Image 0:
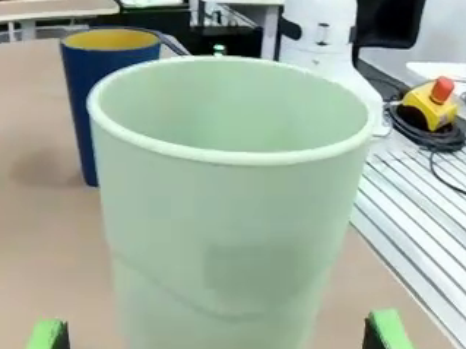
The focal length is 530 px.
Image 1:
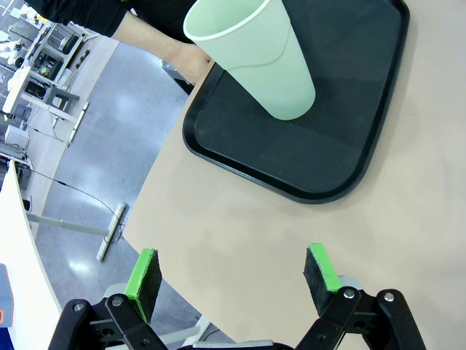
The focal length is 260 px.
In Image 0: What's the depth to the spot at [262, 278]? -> 140 millimeters
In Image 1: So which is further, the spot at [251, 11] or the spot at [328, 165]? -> The spot at [328, 165]
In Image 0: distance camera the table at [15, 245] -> 333 millimeters
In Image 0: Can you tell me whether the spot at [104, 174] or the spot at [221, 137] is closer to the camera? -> The spot at [104, 174]
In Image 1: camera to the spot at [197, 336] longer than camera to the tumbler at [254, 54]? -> Yes
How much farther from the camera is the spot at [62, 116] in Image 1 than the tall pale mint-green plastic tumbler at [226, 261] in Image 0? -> 2378 millimeters
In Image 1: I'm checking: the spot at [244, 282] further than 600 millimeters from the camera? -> No
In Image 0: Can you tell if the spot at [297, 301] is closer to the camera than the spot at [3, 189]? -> Yes
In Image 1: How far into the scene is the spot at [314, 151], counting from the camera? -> 281 millimeters
